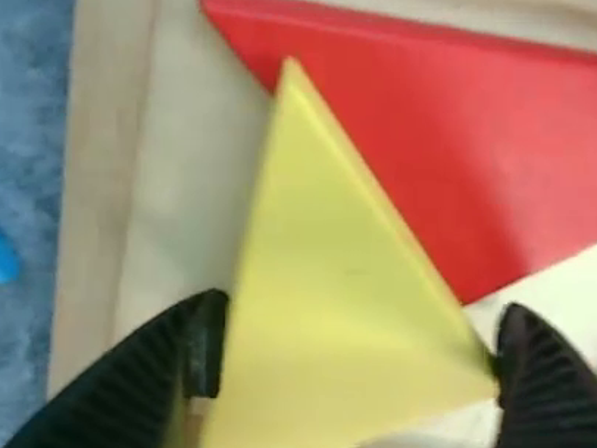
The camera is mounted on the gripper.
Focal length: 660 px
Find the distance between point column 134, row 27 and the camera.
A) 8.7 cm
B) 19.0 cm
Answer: A)
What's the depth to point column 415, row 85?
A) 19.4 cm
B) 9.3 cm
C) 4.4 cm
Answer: B)
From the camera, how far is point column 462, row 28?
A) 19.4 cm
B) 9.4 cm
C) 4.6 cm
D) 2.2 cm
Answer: B)
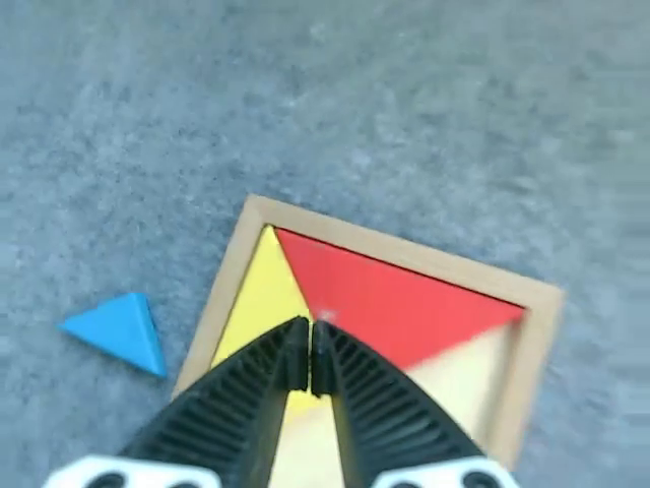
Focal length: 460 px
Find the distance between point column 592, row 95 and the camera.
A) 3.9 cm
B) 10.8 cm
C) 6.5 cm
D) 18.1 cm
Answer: D)
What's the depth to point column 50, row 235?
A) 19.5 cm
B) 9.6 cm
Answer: A)
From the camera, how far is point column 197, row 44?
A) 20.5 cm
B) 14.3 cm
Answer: A)
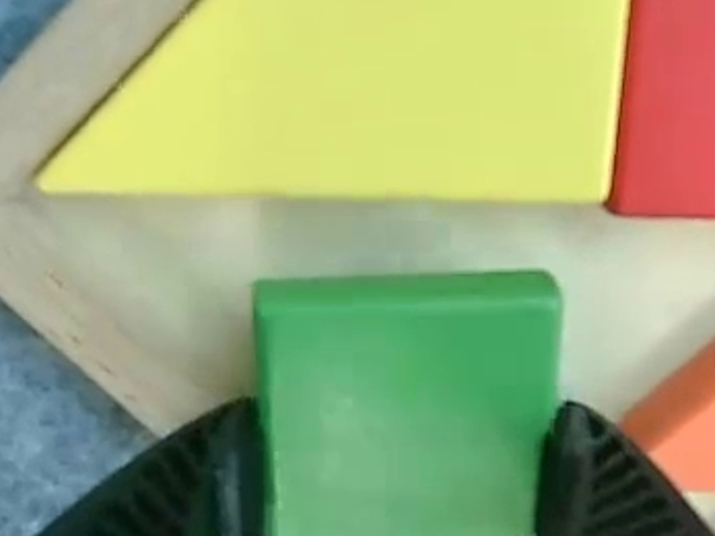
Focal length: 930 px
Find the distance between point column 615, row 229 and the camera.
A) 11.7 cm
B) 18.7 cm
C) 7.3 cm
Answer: A)
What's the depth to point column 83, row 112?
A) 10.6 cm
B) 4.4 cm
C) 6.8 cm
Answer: A)
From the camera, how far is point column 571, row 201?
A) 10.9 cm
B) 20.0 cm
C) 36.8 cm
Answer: A)
